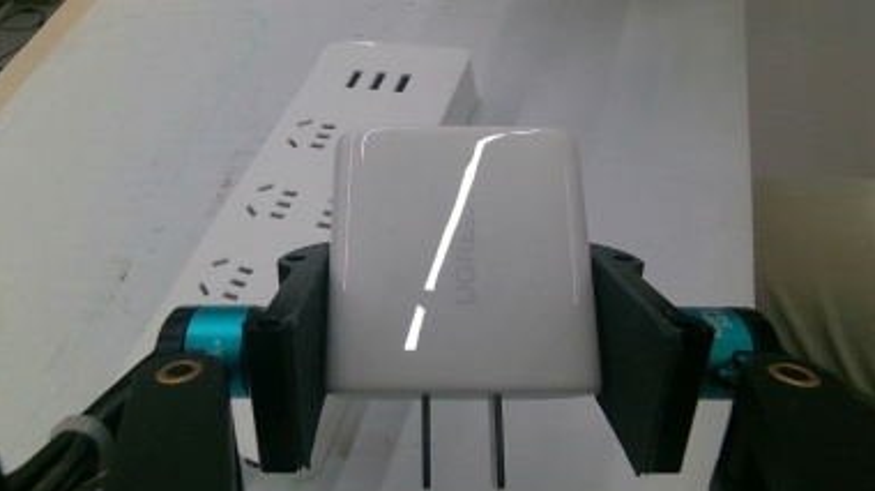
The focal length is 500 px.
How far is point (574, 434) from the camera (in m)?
0.181
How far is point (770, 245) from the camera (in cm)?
34.5
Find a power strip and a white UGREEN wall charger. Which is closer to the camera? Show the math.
Power strip: at (378, 86), depth ≈ 25.3 cm
White UGREEN wall charger: at (461, 316), depth ≈ 9.2 cm
Depths: 9.2 < 25.3
Closer: white UGREEN wall charger
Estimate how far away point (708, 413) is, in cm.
17.5
